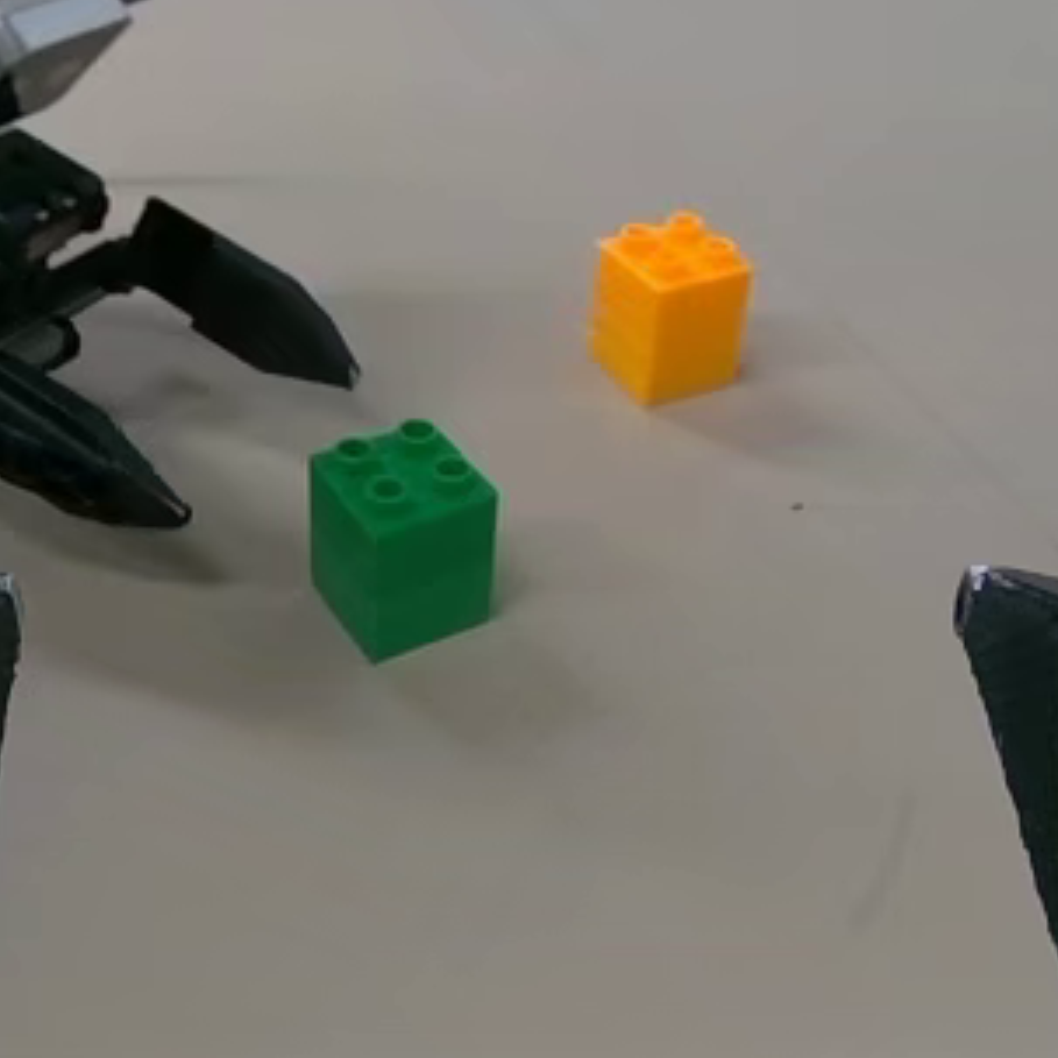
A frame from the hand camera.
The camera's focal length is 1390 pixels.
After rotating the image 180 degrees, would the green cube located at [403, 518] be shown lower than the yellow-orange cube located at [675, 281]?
No.
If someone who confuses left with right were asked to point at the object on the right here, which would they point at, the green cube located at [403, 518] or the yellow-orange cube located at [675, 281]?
The green cube.
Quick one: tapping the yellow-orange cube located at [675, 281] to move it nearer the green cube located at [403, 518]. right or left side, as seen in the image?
Right.
